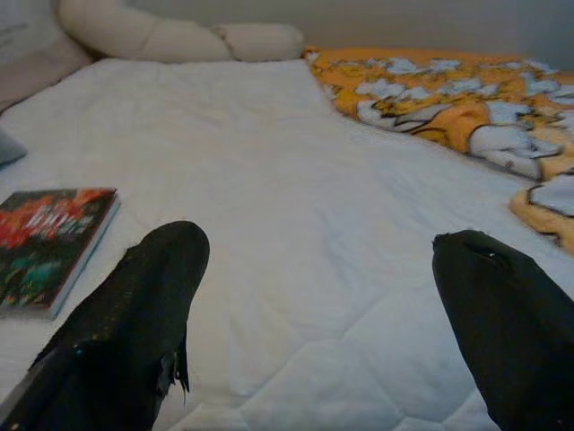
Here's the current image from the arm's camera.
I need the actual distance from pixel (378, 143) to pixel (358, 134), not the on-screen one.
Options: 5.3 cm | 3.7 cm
5.3 cm
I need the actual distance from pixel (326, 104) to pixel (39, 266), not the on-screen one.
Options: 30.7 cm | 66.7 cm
66.7 cm
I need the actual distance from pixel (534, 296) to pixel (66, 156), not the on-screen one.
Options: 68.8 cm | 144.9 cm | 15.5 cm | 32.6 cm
68.8 cm
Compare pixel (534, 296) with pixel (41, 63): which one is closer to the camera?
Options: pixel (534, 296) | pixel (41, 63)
pixel (534, 296)
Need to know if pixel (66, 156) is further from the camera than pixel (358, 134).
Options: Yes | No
No
